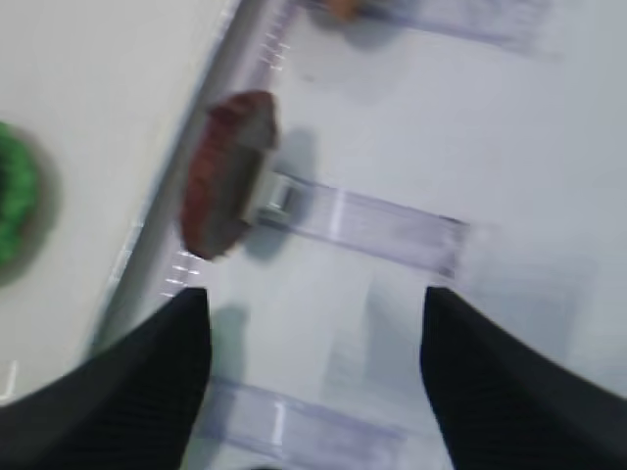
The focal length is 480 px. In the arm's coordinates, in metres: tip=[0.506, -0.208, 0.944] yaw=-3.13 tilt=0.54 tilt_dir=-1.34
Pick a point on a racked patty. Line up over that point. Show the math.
Racked patty: at (227, 171)
Where the gripper would land: (347, 304)
Gap right in the picture ≈ -0.048 m
Gap up in the picture ≈ 0.059 m
Picture right, in the arm's axes = (cos(yaw), sin(yaw)) = (cos(-3.13), sin(-3.13)) = (-1.000, -0.012)
Picture up, in the arm's axes = (-sin(yaw), cos(yaw)) = (0.012, -1.000)
Move = gap right × picture right + gap up × picture up = -0.048 × (-1.000, -0.012) + 0.059 × (0.012, -1.000) = (0.049, -0.058) m
Goal = tip + move = (0.506, -0.208) + (0.049, -0.058) = (0.555, -0.266) m
Length of the move = √(0.049² + (-0.058)²) = 0.076 m
Lined up already (within 0.02 m)? 0.076 ≥ 0.02, so no
